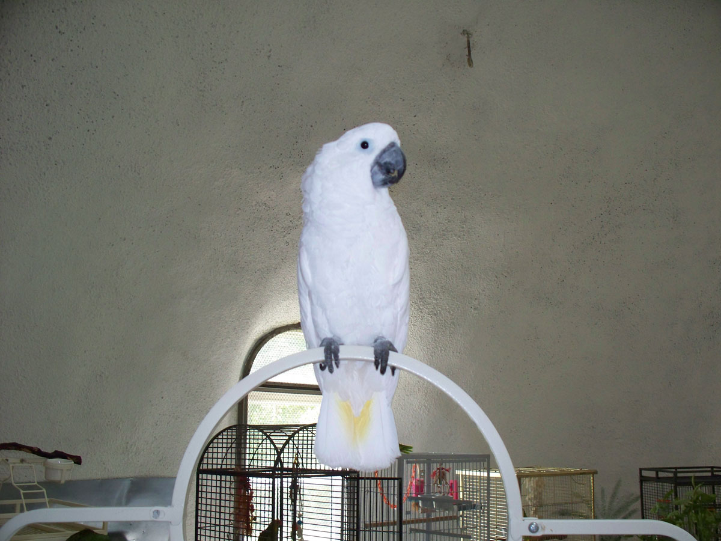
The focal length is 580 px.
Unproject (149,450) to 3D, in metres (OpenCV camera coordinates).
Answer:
(-1.42, 1.21, 3.88)

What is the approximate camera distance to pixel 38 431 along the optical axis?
344cm

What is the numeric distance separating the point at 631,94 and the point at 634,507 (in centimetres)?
321

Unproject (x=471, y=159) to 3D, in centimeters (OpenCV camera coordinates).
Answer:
(86, -86, 444)

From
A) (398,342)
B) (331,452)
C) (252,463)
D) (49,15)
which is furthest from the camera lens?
(252,463)

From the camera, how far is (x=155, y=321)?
154 inches

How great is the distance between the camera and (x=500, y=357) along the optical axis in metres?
4.62

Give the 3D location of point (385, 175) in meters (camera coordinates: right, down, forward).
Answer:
(0.07, -0.26, 1.59)

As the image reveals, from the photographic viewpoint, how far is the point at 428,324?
455 cm

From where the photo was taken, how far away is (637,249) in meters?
4.62

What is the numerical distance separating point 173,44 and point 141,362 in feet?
6.88

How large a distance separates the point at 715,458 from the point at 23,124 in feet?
18.1

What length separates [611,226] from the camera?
15.1 ft

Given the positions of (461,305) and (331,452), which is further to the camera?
(461,305)

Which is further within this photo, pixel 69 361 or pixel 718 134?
pixel 718 134

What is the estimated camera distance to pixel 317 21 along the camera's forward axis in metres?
3.91

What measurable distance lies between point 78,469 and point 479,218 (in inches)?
130

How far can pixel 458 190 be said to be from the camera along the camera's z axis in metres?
4.48

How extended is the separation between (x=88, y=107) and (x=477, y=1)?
2.74 m

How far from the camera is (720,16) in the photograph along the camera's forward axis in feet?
15.2

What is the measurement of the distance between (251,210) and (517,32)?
2.32 m

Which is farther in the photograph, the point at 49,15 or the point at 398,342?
the point at 49,15

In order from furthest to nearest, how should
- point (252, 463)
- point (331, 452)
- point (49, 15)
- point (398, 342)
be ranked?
point (252, 463), point (49, 15), point (398, 342), point (331, 452)
